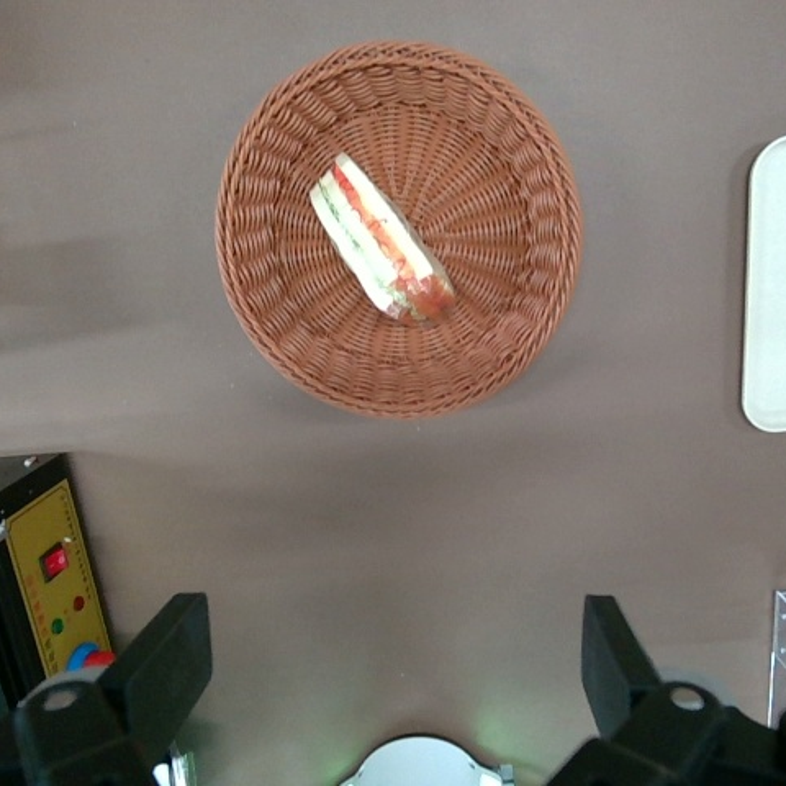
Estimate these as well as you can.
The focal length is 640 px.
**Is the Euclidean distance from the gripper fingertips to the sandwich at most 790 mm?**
Yes

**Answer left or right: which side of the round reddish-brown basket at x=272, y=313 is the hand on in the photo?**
Right

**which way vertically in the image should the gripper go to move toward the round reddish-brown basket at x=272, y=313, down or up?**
Up

